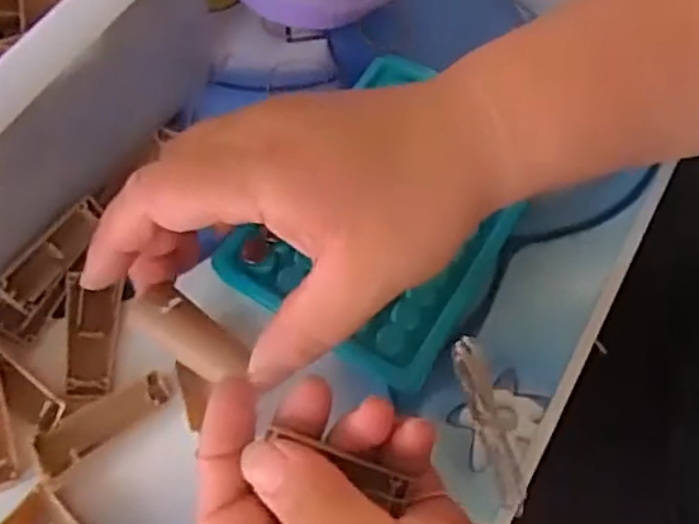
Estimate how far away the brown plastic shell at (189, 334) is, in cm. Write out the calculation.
Opposite edges: (139, 295), (241, 375)
Real span ≈ 4.5 cm
Apparent span = √((241 − 139)² + (375 − 295)²) = 130 px
Focal length ≈ 770 px
Distance = focal length × real span ÷ apparent span = 770 × 4.5 ÷ 130 = 26.7 cm
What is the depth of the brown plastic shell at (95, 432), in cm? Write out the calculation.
Opposite edges: (38, 464), (167, 376)
Real span ≈ 5.9 cm
Apparent span = √((167 − 38)² + (464 − 376)²) = 156 px
Distance = focal length × real span ÷ apparent span = 770 × 5.9 ÷ 156 = 29.1 cm
